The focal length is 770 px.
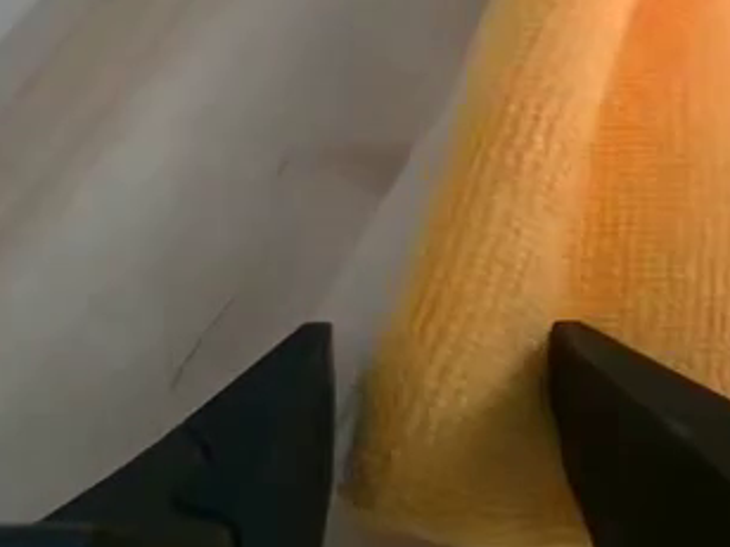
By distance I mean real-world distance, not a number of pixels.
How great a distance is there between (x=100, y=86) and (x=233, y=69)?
0.023 m

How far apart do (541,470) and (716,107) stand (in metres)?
0.069

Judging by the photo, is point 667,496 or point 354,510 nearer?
point 667,496

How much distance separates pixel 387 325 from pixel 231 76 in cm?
5.4

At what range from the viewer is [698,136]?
4.92 inches

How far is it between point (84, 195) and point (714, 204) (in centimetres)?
10.0

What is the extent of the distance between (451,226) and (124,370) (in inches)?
2.01

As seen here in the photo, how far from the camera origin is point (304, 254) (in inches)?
4.74

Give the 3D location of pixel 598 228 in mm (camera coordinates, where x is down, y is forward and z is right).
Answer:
(-7, 118, 36)

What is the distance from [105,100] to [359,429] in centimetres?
7.1

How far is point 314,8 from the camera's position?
139 millimetres

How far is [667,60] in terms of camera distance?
131 mm

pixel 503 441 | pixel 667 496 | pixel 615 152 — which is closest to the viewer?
pixel 667 496

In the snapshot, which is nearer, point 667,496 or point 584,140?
point 667,496

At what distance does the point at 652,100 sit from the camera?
12.8cm

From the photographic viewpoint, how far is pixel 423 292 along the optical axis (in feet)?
0.348

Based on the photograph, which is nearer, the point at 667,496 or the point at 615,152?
the point at 667,496

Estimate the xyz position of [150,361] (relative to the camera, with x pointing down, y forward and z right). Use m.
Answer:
(0.012, 0.113, -0.031)

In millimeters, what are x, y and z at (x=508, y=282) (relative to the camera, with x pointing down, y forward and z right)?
(1, 105, 20)

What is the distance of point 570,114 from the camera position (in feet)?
0.374

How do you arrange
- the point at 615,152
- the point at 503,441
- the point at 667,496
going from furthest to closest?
the point at 615,152
the point at 503,441
the point at 667,496

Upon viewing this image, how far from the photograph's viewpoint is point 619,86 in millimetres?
128

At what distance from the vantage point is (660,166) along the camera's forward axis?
0.123 metres
